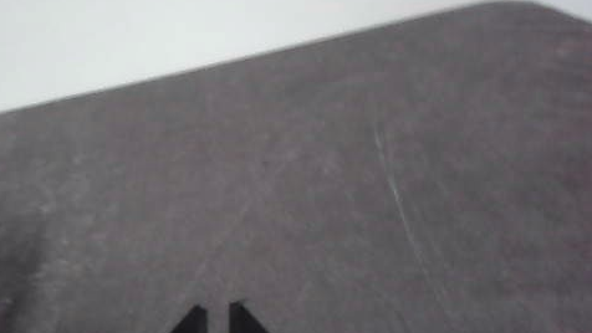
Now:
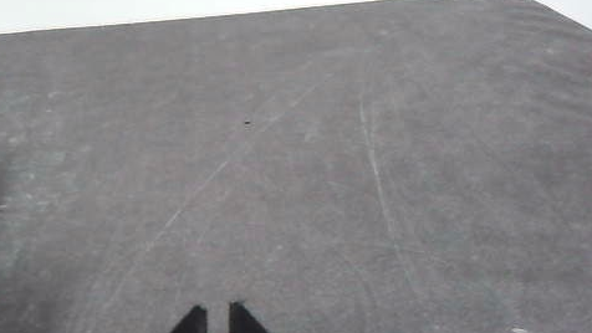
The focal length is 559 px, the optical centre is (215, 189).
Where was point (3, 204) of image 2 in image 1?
[40, 272]
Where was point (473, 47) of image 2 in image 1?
[482, 59]
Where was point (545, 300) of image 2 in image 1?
[582, 309]
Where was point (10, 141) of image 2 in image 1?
[42, 209]
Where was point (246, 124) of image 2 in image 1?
[265, 165]
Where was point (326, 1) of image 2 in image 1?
[331, 33]
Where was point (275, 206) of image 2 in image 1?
[300, 244]
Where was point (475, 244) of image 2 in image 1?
[505, 259]
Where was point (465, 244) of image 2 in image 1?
[494, 260]
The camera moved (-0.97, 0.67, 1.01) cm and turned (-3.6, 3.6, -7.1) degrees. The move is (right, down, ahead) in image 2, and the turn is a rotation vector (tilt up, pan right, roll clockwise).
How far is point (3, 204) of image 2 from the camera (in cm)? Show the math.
Same point in image 1: (40, 272)
Lens distortion: small
With the camera's turn undone = (40, 272) rotated by (3.6, -3.6, 7.1) degrees = (-5, 213)
Parallax in y = 213 - 204 = 9 px, too small to triangulate
Depth by eye ~ 37.6 cm
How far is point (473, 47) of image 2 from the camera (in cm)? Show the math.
Same point in image 1: (482, 59)
Lens distortion: small
With the camera's turn undone = (482, 59) rotated by (3.6, -3.6, 7.1) degrees = (459, 57)
Parallax in x = 459 - 473 = -14 px
Pixels from centre = 459 - 215 = 244 px
Depth = (focal length * move right - pixels from centre * move ahead) / parallax = (559 * (-0.97) - 244 * 1.01) / (-14) = (-542.23 - 246.44) / (-14) = -788.67 / (-14) = 56.3 cm
